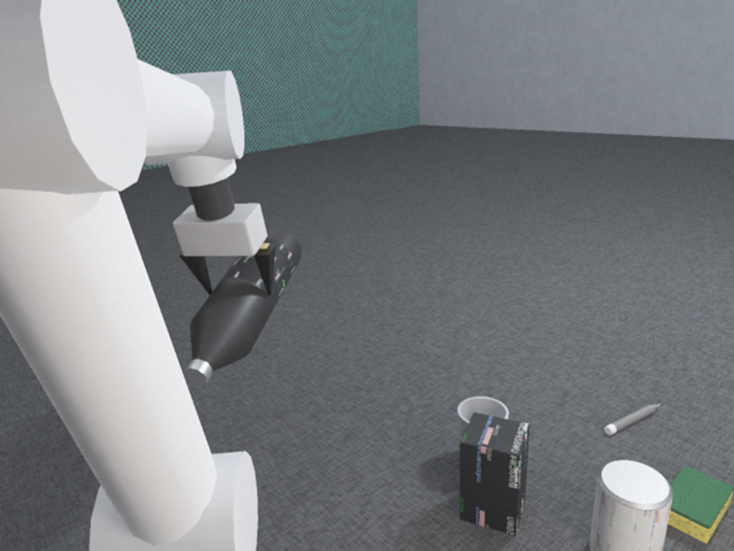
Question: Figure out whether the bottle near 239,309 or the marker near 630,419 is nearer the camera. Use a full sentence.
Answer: Checking the marker near 630,419 against the bottle near 239,309, the one with less depth is the bottle.

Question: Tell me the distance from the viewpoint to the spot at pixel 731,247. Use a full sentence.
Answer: The spot at pixel 731,247 has a depth from the camera of 155.8cm.

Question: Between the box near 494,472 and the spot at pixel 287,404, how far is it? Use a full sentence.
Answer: The vector from the spot at pixel 287,404 to the box near 494,472 has a length of 42.9cm.

